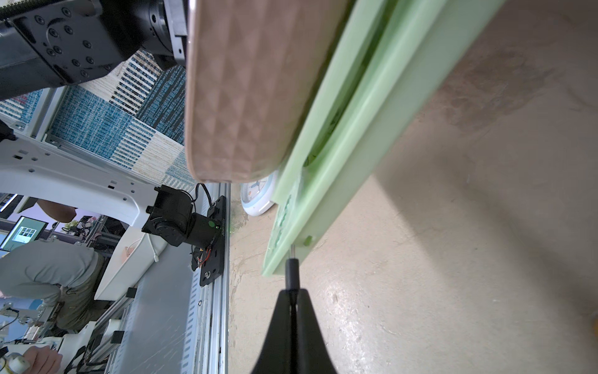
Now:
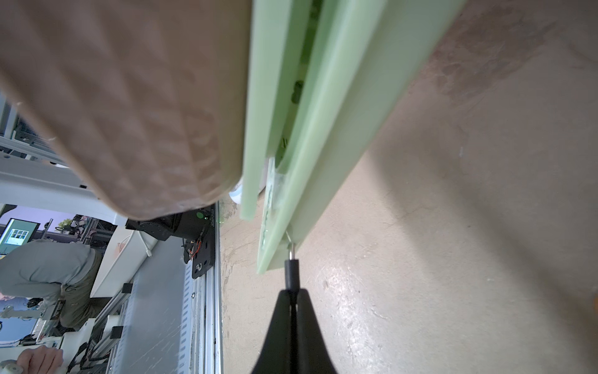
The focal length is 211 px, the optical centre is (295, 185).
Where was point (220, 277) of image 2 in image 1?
[229, 286]
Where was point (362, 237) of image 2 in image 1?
[372, 253]
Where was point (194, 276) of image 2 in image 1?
[202, 284]
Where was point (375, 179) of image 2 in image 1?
[385, 199]
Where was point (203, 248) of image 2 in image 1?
[212, 257]
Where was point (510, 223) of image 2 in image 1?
[514, 248]
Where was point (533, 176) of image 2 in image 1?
[536, 205]
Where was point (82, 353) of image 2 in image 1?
[80, 356]
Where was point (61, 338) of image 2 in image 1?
[61, 340]
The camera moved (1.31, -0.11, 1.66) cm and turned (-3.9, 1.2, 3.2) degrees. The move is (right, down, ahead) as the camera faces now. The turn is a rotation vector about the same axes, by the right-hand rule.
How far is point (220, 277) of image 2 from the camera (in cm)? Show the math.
Same point in image 1: (229, 286)
Lens distortion: small, but non-square pixels can throw off triangulation
Depth: about 37.9 cm
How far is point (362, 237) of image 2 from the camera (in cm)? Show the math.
Same point in image 1: (372, 253)
Lens distortion: small
Without the rotation = (372, 253) rotated by (3.9, -1.2, -3.2) degrees = (369, 233)
Shift in x = 369 - 362 = 7 px, too small to triangulate
Depth: about 22.0 cm
